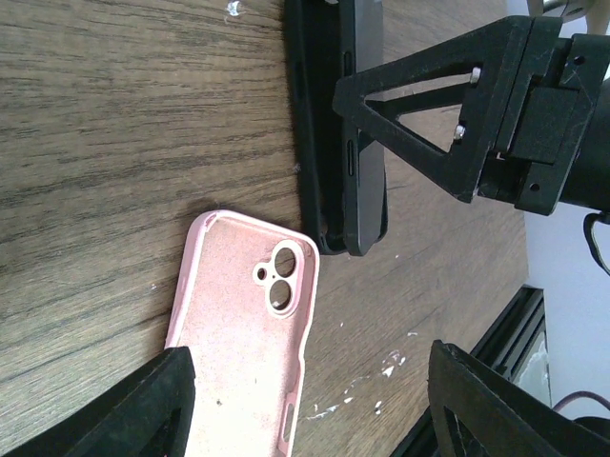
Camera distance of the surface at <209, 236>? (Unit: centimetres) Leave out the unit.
16.9

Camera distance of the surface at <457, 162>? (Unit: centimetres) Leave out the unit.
14.4

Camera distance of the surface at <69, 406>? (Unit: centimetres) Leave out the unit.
13.2

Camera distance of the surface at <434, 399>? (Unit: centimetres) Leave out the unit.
9.1

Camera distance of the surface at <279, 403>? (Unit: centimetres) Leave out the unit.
19.6

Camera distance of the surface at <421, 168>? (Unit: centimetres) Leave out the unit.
15.5

